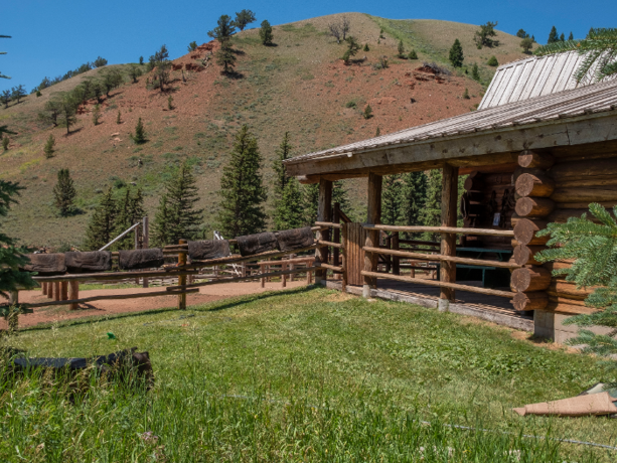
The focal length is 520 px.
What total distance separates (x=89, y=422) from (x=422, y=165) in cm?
831

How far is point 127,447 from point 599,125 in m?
6.46

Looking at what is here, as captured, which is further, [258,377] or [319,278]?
[319,278]

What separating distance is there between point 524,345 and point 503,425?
3.59 metres

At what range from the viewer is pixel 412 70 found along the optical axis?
2937 inches

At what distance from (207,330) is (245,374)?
329 centimetres

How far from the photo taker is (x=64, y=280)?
33.9 ft

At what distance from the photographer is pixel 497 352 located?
23.9ft

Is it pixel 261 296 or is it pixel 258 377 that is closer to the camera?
pixel 258 377

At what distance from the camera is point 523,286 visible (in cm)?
755

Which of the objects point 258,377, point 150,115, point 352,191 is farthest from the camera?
point 150,115

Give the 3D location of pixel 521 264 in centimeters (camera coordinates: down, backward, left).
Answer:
(48, -767, -313)

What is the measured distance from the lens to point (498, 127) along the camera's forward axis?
302 inches

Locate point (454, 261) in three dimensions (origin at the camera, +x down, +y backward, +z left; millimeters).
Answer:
(538, -9422, -2638)

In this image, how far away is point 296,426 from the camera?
11.5 feet

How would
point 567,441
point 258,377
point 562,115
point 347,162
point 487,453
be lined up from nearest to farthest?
point 487,453 → point 567,441 → point 258,377 → point 562,115 → point 347,162

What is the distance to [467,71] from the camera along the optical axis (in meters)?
80.0

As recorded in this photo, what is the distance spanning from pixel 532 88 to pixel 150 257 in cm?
968

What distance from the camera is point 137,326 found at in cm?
966

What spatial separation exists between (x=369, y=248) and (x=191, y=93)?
6909cm

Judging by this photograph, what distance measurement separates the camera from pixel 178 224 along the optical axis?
35.0 meters

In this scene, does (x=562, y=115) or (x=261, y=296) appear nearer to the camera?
(x=562, y=115)

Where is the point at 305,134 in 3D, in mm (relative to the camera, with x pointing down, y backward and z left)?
(-11416, -61253, 369)
